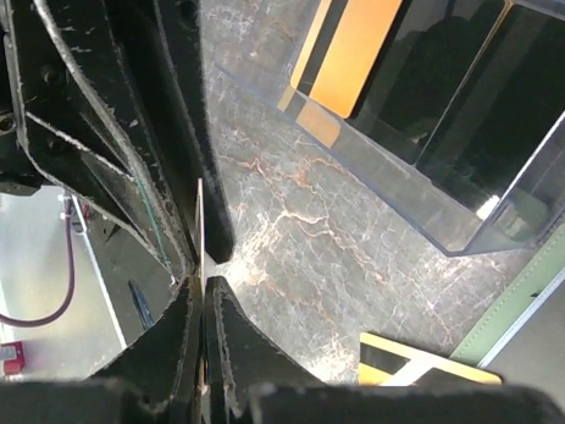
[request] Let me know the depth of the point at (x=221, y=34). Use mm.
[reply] Along the camera's viewing axis, the point at (x=221, y=34) is 420 millimeters out.
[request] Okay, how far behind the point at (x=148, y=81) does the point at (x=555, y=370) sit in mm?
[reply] The difference in camera distance, the point at (x=555, y=370) minus the point at (x=148, y=81), is 80 millimeters.
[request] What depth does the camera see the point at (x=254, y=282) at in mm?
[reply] Measured from the camera, the point at (x=254, y=282) is 390 millimeters away.
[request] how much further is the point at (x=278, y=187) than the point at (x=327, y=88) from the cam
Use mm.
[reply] Along the optical axis, the point at (x=278, y=187) lies beyond the point at (x=327, y=88) by 50 millimeters.
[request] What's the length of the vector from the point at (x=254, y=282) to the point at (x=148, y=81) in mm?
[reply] As the crow flies, the point at (x=254, y=282) to the point at (x=148, y=81) is 248 millimeters.
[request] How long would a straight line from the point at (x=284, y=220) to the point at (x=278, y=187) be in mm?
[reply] From the point at (x=284, y=220) to the point at (x=278, y=187) it is 24 millimeters.
